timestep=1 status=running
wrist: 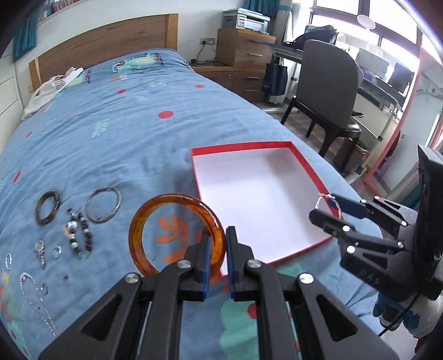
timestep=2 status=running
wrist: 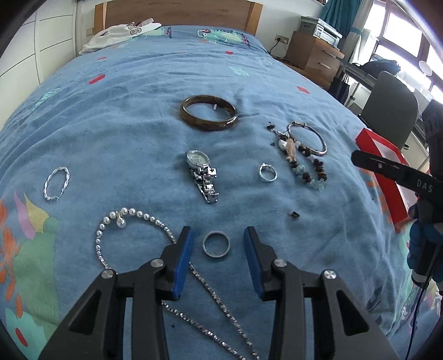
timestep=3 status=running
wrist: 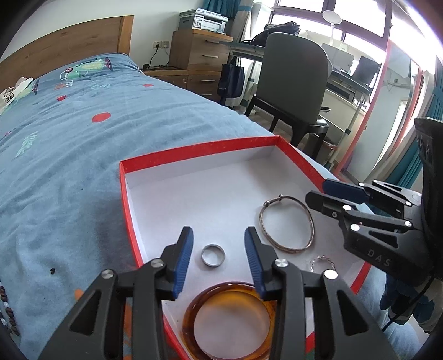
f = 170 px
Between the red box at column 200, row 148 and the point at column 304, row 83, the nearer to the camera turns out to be the red box at column 200, row 148.
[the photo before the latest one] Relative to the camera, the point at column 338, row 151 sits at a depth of 219 millimetres.
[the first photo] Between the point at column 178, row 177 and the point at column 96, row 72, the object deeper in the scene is the point at column 96, row 72.
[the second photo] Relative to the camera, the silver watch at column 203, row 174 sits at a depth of 150 millimetres.
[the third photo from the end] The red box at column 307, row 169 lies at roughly 284 millimetres from the camera.
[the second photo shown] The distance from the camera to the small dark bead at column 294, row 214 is 139 millimetres.
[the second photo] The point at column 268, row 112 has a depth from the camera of 233 millimetres.
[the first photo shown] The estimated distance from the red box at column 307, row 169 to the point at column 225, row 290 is 246 millimetres.
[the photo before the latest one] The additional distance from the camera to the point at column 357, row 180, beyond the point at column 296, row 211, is 43 millimetres.
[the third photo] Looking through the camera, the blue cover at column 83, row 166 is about 169 millimetres away.
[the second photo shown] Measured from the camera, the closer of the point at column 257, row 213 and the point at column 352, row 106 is the point at column 257, row 213.
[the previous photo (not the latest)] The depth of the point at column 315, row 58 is 1117 millimetres.
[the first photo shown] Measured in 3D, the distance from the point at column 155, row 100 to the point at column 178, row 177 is 393 millimetres.
